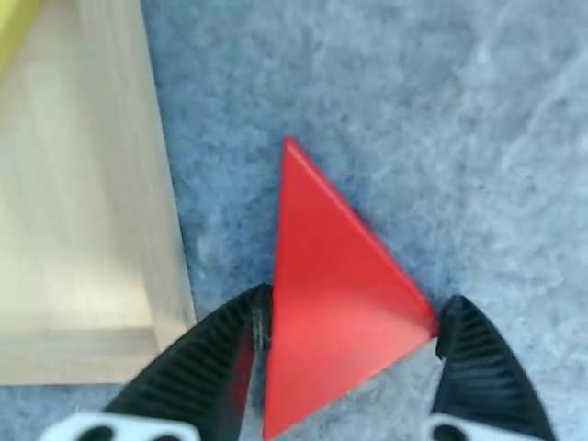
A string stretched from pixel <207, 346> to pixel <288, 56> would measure seven centimetres.
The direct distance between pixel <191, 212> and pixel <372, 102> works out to five centimetres.
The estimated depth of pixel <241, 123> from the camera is ten centimetres.
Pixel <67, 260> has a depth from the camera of twelve centimetres.
